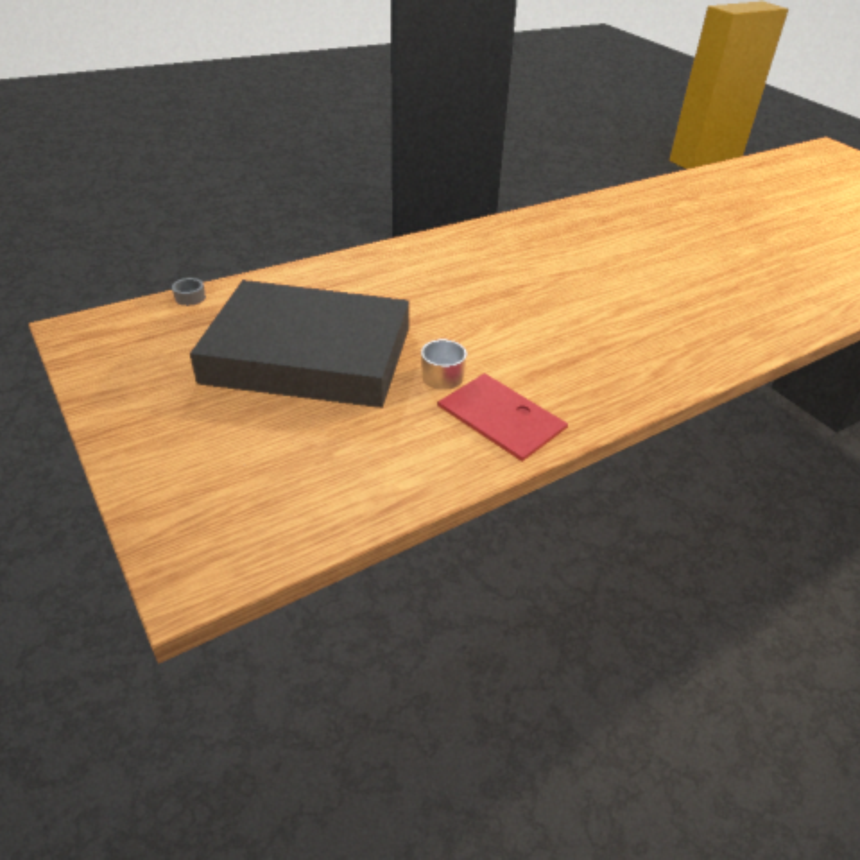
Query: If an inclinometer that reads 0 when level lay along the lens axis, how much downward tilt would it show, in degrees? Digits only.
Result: 42
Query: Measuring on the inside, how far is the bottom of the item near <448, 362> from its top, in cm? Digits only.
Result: 3.9
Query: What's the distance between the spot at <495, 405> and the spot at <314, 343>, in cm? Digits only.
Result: 25.7
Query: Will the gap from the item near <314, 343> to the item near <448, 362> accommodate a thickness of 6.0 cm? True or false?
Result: false
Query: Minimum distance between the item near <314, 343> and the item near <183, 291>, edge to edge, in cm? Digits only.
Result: 7.1
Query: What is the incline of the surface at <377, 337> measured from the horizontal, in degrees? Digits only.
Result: 0
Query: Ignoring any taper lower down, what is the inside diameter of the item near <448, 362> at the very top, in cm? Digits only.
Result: 5.7
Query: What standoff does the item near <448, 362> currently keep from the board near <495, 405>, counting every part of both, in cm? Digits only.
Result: 0.9
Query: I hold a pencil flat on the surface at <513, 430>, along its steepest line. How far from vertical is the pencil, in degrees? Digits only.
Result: 90
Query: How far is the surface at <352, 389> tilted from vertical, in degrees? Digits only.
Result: 0
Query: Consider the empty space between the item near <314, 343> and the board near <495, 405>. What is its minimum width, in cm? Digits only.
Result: 7.0
